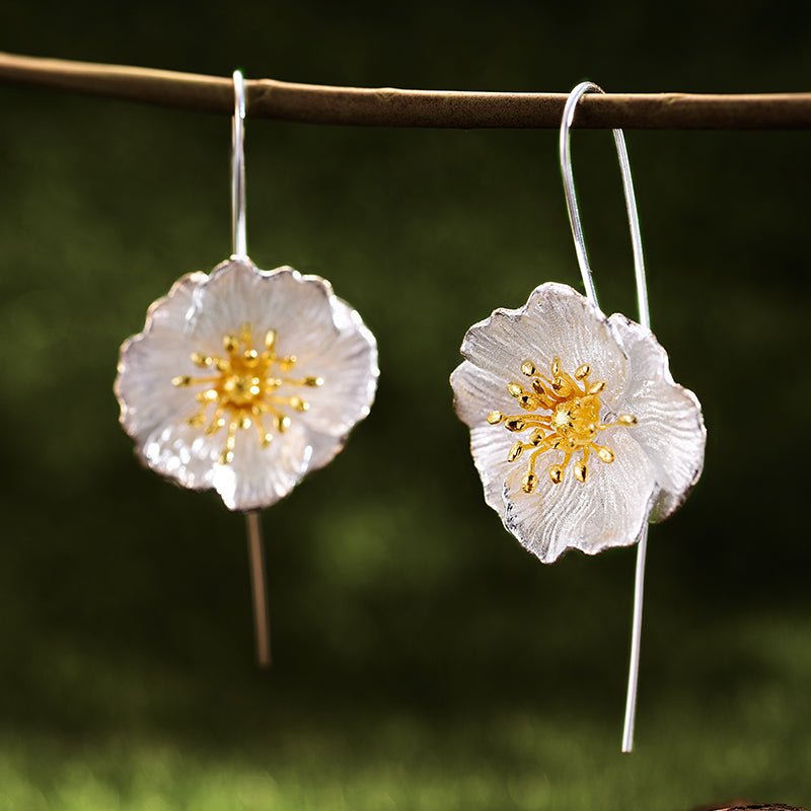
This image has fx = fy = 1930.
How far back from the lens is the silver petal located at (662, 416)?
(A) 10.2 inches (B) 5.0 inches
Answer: B
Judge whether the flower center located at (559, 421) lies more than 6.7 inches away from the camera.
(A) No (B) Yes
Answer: A
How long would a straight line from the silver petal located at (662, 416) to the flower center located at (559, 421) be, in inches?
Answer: 0.3 inches
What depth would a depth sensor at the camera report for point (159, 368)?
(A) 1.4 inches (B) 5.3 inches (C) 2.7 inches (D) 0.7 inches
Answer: B
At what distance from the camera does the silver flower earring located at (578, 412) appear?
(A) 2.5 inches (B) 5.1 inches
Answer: B
